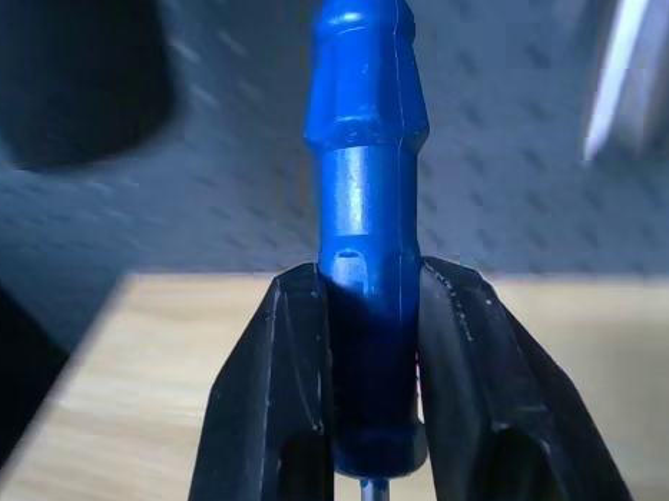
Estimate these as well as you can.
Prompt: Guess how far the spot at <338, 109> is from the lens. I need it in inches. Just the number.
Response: 3.8

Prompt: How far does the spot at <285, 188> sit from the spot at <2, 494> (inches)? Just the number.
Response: 8.9

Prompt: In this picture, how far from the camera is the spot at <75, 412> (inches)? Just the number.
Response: 12.7

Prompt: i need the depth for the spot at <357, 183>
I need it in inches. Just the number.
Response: 3.8

